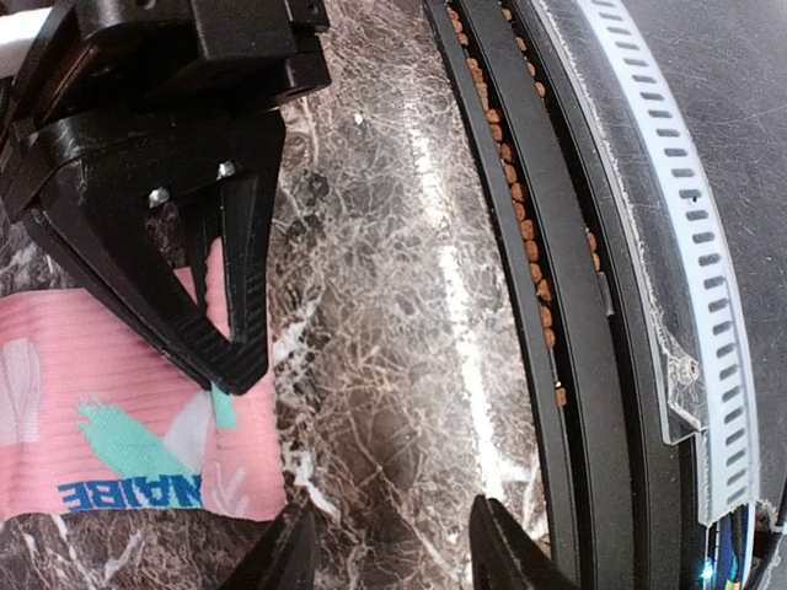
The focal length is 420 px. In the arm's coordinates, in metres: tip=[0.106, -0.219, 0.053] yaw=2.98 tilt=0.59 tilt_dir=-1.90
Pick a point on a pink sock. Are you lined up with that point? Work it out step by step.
Pink sock: at (111, 418)
Going straight down, the gripper lands at: (378, 475)
Gap right in the image ≈ -0.094 m
Gap up in the image ≈ 0.018 m
Image right, in the arm's axes = (cos(yaw), sin(yaw)) = (cos(2.98), sin(2.98)) = (-0.987, 0.161)
Image up, in the arm's axes = (-sin(yaw), cos(yaw)) = (-0.161, -0.987)
Move = gap right × image right + gap up × image up = -0.094 × (-0.987, 0.161) + 0.018 × (-0.161, -0.987) = (0.090, -0.033) m
Goal = tip + move = (0.106, -0.219) + (0.090, -0.033) = (0.196, -0.252) m
Length of the move = √(0.090² + (-0.033)²) = 0.096 m
Lined up (within 0.02 m)? 0.096 ≥ 0.02, so no
